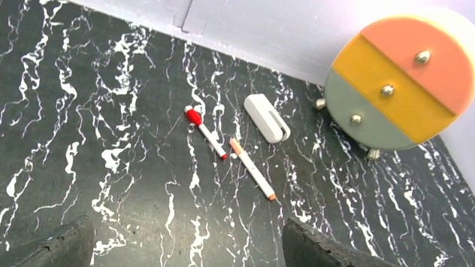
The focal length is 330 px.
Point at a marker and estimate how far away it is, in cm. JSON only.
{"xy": [192, 115], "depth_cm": 54.9}
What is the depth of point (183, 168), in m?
0.49
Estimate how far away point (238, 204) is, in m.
0.49
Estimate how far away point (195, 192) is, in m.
0.48
